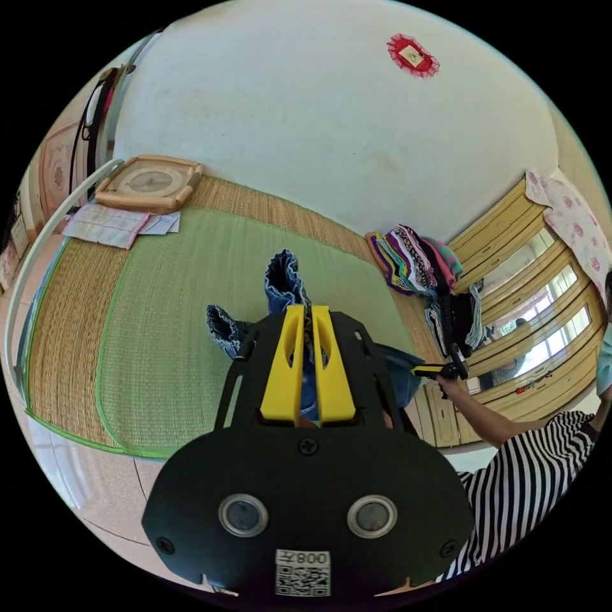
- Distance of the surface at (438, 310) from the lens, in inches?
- 54.2 inches.
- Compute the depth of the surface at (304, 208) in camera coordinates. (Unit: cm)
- About 111.0 centimetres from the camera.
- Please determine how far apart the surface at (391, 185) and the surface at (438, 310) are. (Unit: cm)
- ~112.2 centimetres
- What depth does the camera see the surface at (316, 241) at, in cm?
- Approximately 99.6 centimetres.
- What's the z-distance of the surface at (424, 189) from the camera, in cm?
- The surface at (424, 189) sits about 105.4 centimetres away.
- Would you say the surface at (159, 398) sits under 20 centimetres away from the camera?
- no
